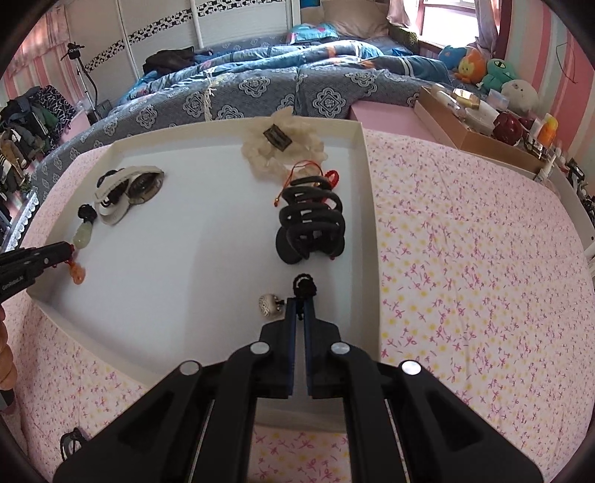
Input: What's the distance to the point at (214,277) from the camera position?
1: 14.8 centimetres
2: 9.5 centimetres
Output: 1
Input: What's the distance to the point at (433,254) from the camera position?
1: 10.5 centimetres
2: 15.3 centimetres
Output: 2
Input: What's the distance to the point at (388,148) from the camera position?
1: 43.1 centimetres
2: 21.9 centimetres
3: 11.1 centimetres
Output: 2
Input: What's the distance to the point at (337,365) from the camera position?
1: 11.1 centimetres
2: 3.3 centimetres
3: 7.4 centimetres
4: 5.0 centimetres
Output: 3
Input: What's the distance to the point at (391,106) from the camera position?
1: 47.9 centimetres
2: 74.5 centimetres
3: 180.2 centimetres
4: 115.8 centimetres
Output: 1
